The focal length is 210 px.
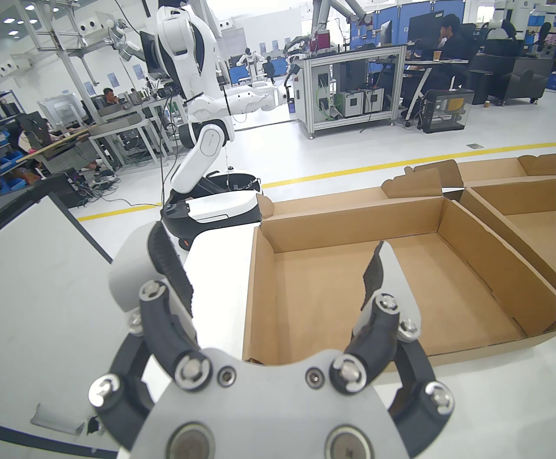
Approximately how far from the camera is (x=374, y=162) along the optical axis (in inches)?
84.58

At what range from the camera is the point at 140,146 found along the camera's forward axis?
3.584m

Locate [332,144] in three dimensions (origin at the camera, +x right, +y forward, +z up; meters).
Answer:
(0.794, 2.653, 1.134)

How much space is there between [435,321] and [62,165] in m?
4.326

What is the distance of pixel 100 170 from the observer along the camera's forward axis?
134.33 inches

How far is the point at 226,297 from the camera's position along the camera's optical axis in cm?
34.1

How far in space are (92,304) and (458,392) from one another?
645 millimetres

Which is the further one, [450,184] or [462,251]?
[450,184]

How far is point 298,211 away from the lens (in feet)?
1.845

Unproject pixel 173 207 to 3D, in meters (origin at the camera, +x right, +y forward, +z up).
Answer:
(-0.650, 1.371, 0.169)

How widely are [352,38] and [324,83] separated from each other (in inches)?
43.04

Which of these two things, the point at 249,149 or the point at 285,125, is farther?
the point at 285,125

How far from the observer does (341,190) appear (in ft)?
6.160

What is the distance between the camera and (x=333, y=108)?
9.368 ft

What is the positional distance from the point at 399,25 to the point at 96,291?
157.81 inches

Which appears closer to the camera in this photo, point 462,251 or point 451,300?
point 451,300

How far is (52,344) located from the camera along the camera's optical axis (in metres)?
0.345

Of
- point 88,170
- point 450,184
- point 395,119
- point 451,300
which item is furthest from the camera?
point 88,170

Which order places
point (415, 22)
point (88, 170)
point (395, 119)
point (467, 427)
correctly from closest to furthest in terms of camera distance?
1. point (467, 427)
2. point (415, 22)
3. point (395, 119)
4. point (88, 170)

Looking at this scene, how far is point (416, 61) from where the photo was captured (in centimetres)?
231.4

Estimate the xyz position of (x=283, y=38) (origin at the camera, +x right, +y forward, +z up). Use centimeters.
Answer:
(24.5, 392.8, 385.9)

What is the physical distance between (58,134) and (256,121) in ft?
10.951

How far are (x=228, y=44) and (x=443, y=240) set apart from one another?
17.752 ft
